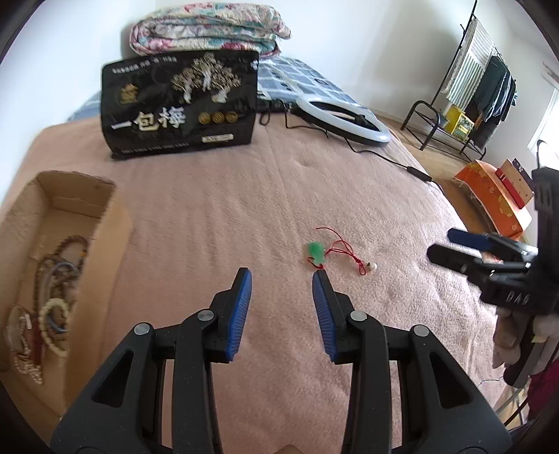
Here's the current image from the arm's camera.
**Question:** point x=196, y=269 further than 3 inches from cam
**Answer:** Yep

**Question:** point x=461, y=173 further than 110 inches from cam
**Answer:** Nope

**Question:** point x=389, y=197 further than 6 inches from cam
**Answer:** Yep

**Question:** point x=320, y=181 further than 9 inches from cam
**Answer:** Yep

**Question:** point x=143, y=181 further than 4.2 inches from cam
**Answer:** Yep

**Question:** point x=138, y=125 further than 6 inches from cam
**Answer:** Yep

**Question:** Looking at this photo, what's the depth of point x=190, y=177? No need to be exact.
**Answer:** The depth is 10 inches.

